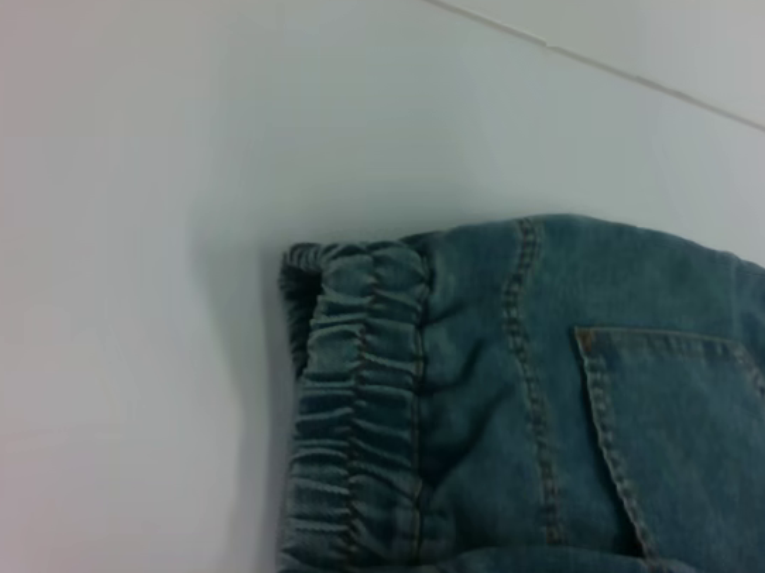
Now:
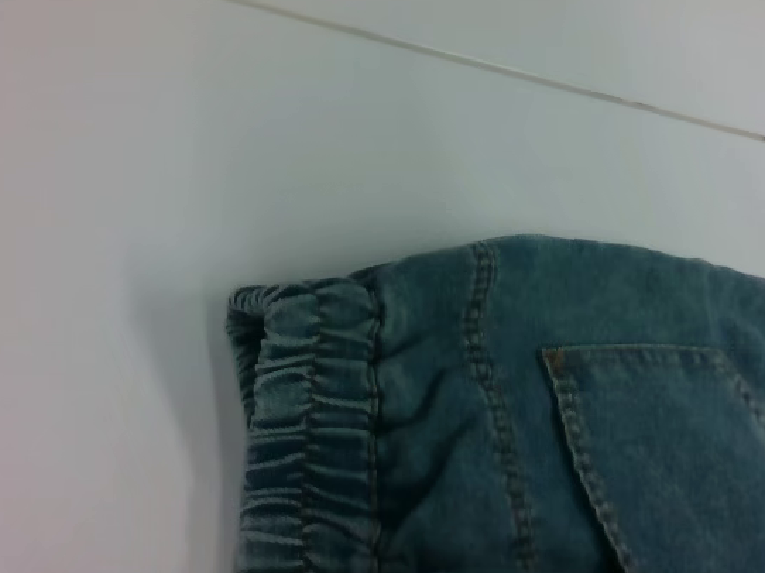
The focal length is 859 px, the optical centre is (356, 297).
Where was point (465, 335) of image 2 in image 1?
[504, 307]
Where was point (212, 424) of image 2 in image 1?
[262, 373]
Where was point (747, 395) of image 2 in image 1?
[763, 389]
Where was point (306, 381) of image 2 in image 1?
[358, 339]
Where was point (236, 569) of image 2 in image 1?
[284, 513]
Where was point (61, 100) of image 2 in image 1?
[134, 45]
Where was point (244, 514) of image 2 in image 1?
[294, 462]
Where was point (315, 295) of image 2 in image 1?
[371, 256]
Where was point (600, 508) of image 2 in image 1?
[621, 485]
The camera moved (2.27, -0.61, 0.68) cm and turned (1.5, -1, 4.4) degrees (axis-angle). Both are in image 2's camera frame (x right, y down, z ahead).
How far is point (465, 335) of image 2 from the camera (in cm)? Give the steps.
In image 1: (504, 307)
Lens distortion: small
Without the rotation = (504, 307) rotated by (-1.5, 1, -4.4) degrees = (521, 318)
Parallax in x = 521 − 465 = 56 px
Pixels from centre = 521 − 356 = 165 px
Depth = (focal length × move right − pixels from centre × move ahead) / parallax = (859 × 2.27 − 165 × 0.68) / 56 = (1949.93 − 112.2) / 56 = 1837.73 / 56 = 32.8 cm
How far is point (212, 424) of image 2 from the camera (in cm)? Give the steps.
In image 1: (262, 373)
Lens distortion: small
Without the rotation = (262, 373) rotated by (-1.5, 1, -4.4) degrees = (284, 402)
Parallax in x = 284 − 212 = 72 px
Pixels from centre = 284 − 356 = -72 px
Depth = (focal length × move right − pixels from centre × move ahead) / parallax = (859 × 2.27 − (-72) × 0.68) / 72 = (1949.93 − (-48.96)) / 72 = 1998.89 / 72 = 27.8 cm
